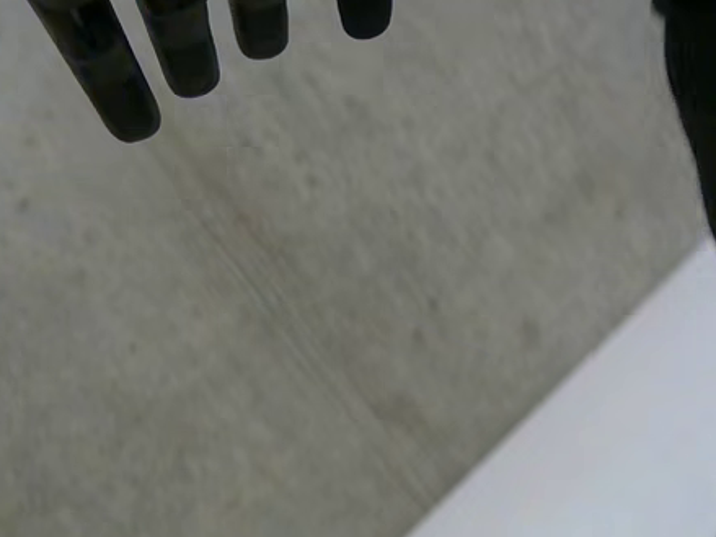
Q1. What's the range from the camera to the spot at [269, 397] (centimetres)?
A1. 64 centimetres

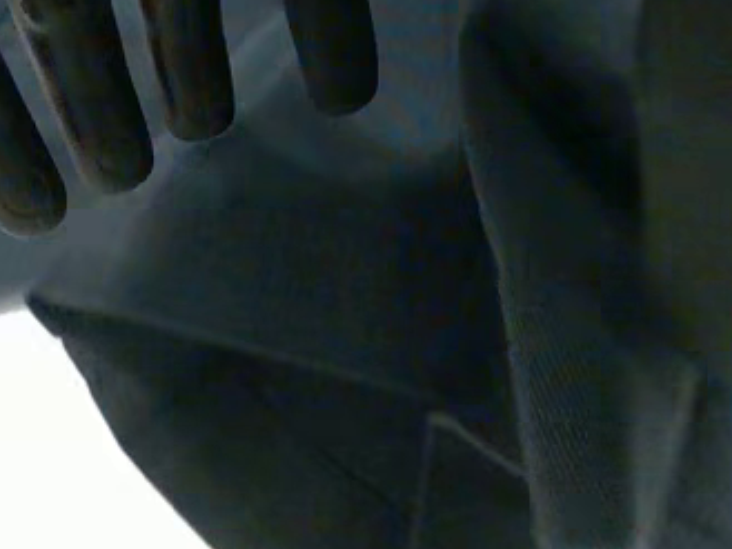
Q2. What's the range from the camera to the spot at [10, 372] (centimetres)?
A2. 29 centimetres

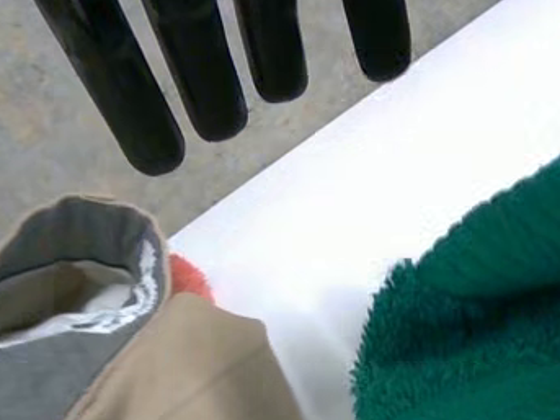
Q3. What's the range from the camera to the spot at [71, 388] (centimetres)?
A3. 21 centimetres

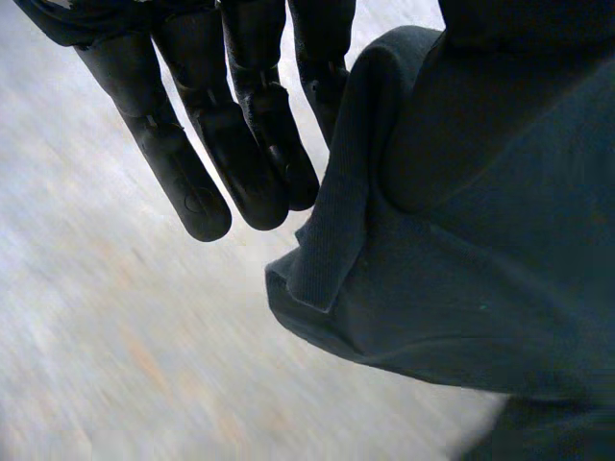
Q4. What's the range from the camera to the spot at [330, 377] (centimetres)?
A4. 52 centimetres

